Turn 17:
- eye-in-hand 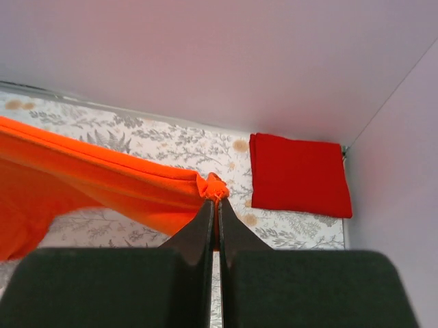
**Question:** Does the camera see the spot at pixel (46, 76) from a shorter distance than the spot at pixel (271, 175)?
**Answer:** No.

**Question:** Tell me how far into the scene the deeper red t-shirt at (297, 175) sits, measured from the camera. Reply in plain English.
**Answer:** In this image, the depth of the deeper red t-shirt at (297, 175) is roughly 624 mm.

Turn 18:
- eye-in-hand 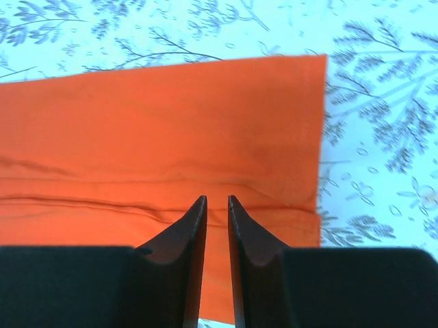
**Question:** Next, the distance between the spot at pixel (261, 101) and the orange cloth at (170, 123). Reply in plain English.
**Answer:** The orange cloth at (170, 123) lies at a distance from the spot at pixel (261, 101) of about 75 mm.

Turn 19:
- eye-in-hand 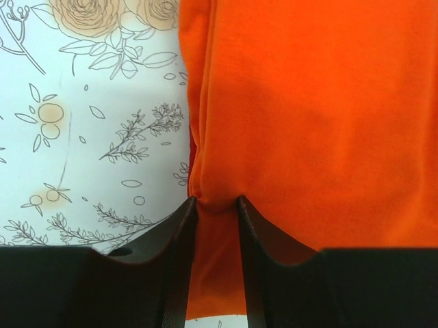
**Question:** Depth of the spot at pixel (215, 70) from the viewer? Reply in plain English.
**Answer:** From the lens, the spot at pixel (215, 70) is about 129 mm away.

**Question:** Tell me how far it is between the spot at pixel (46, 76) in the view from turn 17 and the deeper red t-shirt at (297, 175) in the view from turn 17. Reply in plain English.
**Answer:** The straight-line distance between the spot at pixel (46, 76) in the view from turn 17 and the deeper red t-shirt at (297, 175) in the view from turn 17 is 701 mm.

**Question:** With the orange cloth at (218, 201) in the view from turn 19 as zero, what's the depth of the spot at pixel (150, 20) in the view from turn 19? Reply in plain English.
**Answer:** Along the viewing axis, the spot at pixel (150, 20) in the view from turn 19 lies beyond the orange cloth at (218, 201) in the view from turn 19 by 22 mm.

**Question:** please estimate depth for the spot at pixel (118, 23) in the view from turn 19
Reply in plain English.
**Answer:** The z-distance from the camera to the spot at pixel (118, 23) in the view from turn 19 is 153 mm.

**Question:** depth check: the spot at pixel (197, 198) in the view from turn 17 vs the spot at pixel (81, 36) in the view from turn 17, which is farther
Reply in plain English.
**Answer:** Between the spot at pixel (197, 198) in the view from turn 17 and the spot at pixel (81, 36) in the view from turn 17, the more distant from the lens is the spot at pixel (81, 36) in the view from turn 17.

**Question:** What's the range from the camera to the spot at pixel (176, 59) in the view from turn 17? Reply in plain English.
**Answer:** The depth of the spot at pixel (176, 59) in the view from turn 17 is 595 mm.

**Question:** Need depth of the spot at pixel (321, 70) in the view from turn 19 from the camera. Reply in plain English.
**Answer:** The depth at the spot at pixel (321, 70) in the view from turn 19 is 143 mm.

